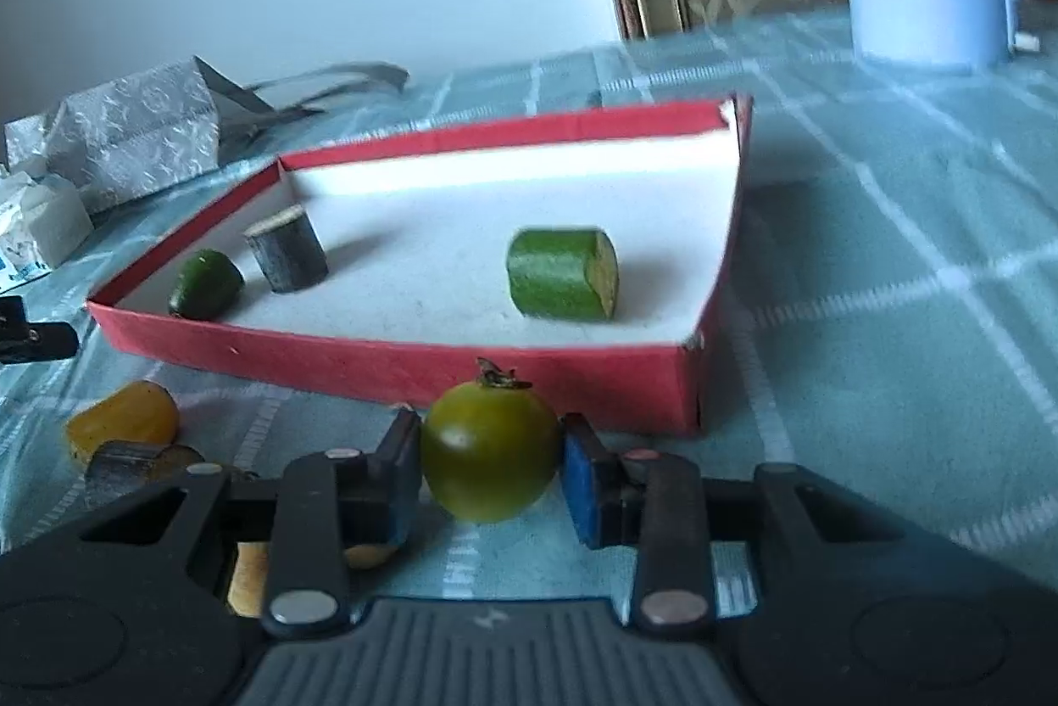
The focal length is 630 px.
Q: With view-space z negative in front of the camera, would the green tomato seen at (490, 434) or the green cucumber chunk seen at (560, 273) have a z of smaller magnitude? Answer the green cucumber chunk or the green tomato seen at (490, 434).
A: The green tomato.
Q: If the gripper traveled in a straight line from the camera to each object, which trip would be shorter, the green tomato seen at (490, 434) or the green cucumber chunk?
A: The green tomato.
